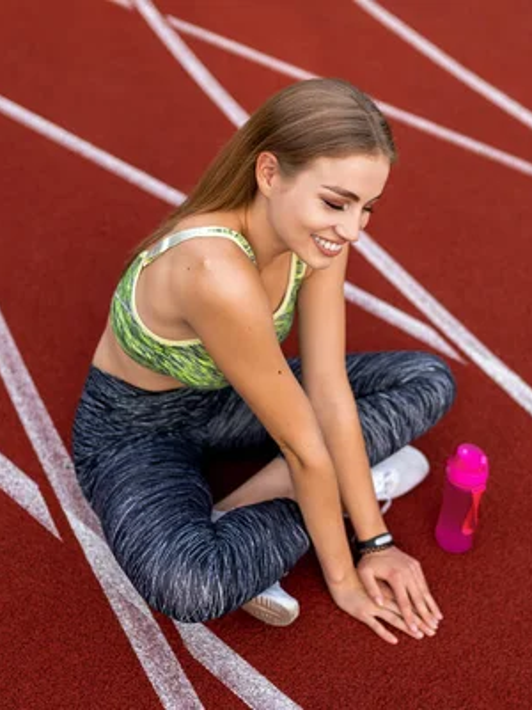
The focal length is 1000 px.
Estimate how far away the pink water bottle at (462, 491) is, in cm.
306.1
